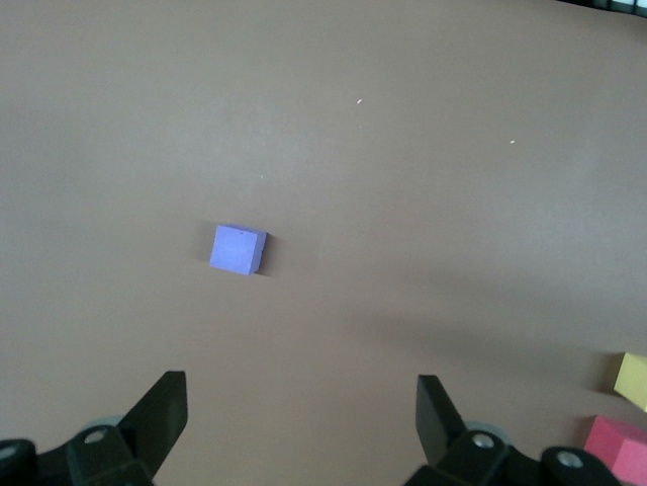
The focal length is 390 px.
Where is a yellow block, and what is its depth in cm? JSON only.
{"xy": [632, 377], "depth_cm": 55.6}
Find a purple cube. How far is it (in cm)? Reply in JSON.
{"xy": [239, 245], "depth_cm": 54.3}
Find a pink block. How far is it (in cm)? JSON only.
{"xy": [617, 442], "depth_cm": 54.5}
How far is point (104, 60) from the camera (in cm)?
59.1
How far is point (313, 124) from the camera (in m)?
0.579
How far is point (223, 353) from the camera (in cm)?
62.3
